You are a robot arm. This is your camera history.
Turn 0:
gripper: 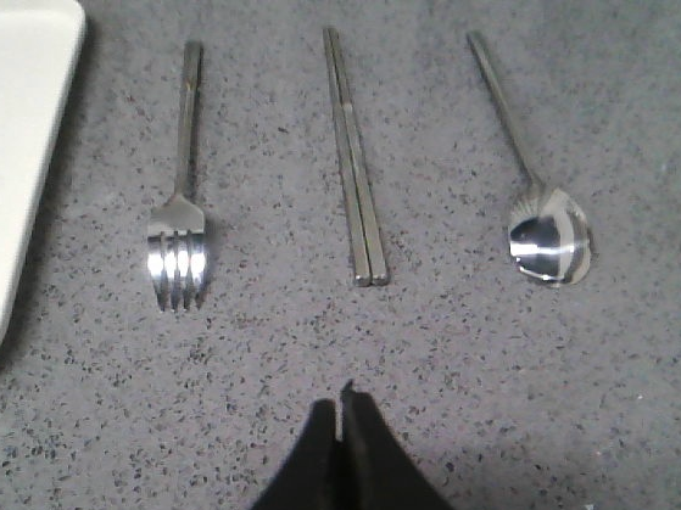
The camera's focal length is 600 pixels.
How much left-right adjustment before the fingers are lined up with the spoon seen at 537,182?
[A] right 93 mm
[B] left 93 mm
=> [A] right 93 mm
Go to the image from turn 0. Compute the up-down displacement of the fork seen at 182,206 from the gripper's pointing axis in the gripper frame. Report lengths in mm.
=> Up 8 mm
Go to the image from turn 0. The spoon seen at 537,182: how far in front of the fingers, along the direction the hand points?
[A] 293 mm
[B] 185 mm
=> [B] 185 mm
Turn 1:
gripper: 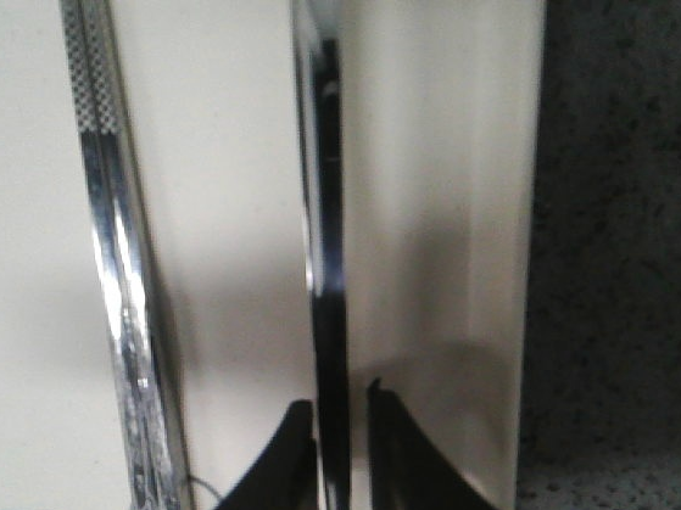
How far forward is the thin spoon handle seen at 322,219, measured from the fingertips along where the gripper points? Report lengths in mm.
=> 14 mm
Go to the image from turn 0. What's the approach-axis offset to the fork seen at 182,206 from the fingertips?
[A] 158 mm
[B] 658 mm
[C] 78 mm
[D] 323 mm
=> [A] 158 mm
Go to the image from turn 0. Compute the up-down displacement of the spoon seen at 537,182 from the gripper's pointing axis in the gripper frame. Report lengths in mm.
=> Up 13 mm
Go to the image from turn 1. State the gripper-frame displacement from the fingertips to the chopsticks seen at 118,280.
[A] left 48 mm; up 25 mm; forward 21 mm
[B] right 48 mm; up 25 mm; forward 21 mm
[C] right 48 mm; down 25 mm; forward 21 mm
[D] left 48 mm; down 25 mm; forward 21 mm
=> [A] left 48 mm; up 25 mm; forward 21 mm
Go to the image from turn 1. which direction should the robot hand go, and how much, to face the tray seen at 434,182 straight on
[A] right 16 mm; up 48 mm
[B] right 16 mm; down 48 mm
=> [A] right 16 mm; up 48 mm
